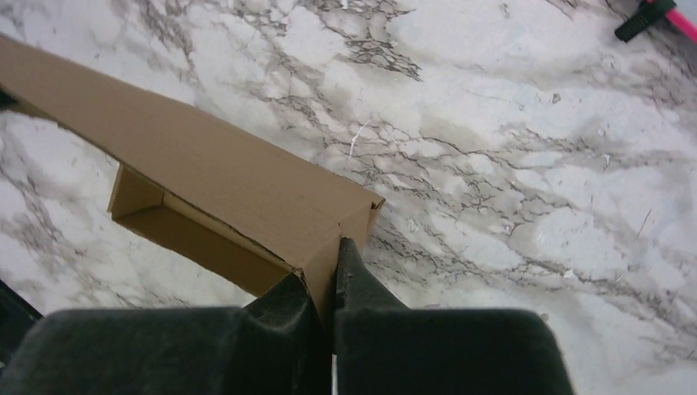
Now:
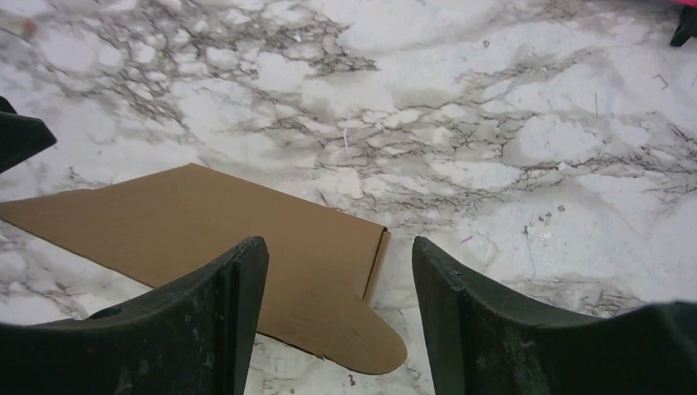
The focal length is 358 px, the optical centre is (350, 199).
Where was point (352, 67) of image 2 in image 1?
[391, 64]
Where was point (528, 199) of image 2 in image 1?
[515, 293]
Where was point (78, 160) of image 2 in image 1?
[74, 54]
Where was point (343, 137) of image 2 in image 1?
[351, 145]
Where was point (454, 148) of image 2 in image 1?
[463, 206]
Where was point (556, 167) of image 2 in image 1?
[561, 272]
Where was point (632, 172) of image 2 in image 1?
[641, 312]
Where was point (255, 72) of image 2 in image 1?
[283, 28]
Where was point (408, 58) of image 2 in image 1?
[459, 80]
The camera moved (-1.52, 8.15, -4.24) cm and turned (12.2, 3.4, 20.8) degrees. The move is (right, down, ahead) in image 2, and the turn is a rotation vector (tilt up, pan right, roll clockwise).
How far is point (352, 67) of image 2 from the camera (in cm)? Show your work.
Match in image 1: (391, 64)
Lens distortion: small
Without the rotation = (391, 64) rotated by (-12.2, -3.4, -20.8) degrees = (334, 143)
Disparity in y = 143 - 67 = 76 px
Pixels from centre = 143 - 199 = -56 px
Depth = (focal length × move down - pixels from centre × move ahead) / disparity = (358 × 8.15 - (-56) × (-4.24)) / 76 = (2917.7 - 237.44) / 76 = 2680.26 / 76 = 35.3 cm
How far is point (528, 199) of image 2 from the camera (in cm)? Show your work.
Match in image 1: (515, 293)
Lens distortion: small
Without the rotation = (515, 293) rotated by (-12.2, -3.4, -20.8) degrees = (537, 309)
Disparity in y = 309 - 199 = 110 px
Pixels from centre = 309 - 199 = 110 px
Depth = (focal length × move down - pixels from centre × move ahead) / disparity = (358 × 8.15 - 110 × (-4.24)) / 110 = (2917.7 - (-466.4)) / 110 = 3384.1 / 110 = 30.8 cm
